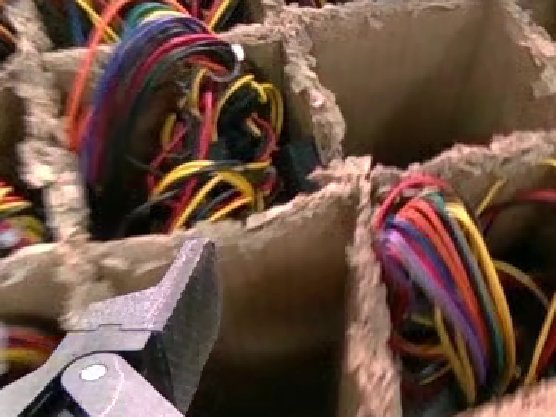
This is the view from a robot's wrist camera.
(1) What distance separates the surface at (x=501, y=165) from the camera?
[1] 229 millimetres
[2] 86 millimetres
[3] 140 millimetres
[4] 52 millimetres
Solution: 1
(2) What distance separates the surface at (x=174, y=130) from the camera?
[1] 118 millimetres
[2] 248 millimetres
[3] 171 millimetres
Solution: 2
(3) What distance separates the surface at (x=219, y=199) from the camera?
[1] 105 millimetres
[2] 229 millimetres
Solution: 2
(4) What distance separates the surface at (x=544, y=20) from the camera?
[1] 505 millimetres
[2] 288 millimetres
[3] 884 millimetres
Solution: 2
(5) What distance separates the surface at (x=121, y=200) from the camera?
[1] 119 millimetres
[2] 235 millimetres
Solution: 2
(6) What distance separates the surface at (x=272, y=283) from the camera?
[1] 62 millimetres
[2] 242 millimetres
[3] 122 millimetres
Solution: 2
